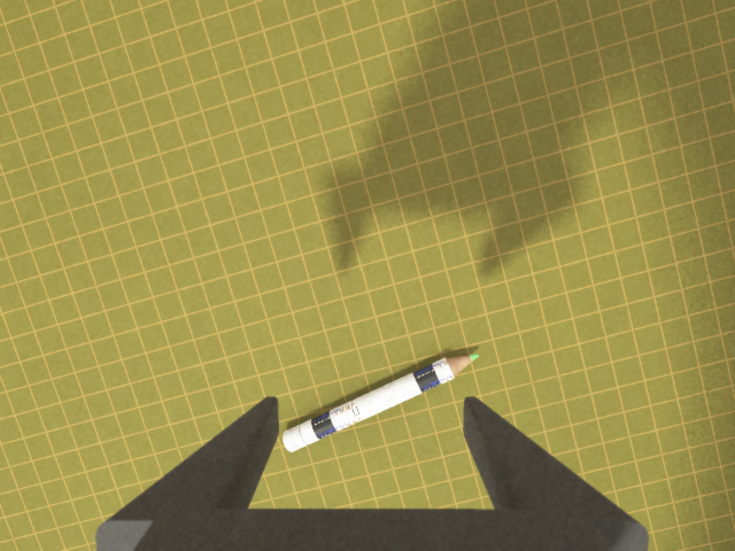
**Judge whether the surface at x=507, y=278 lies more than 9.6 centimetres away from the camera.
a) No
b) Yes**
b

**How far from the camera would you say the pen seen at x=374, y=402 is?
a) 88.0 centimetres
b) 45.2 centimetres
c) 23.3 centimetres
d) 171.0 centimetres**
c

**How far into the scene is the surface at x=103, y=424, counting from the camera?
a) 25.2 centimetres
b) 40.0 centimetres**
a

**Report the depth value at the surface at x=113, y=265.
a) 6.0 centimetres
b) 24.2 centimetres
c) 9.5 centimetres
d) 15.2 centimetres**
b

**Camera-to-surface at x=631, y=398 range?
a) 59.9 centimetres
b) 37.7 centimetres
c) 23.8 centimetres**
c

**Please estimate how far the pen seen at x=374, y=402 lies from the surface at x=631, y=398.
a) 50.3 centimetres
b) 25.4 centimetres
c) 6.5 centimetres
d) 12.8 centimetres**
d

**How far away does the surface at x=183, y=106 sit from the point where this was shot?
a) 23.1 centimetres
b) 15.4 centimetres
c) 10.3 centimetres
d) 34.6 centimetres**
a

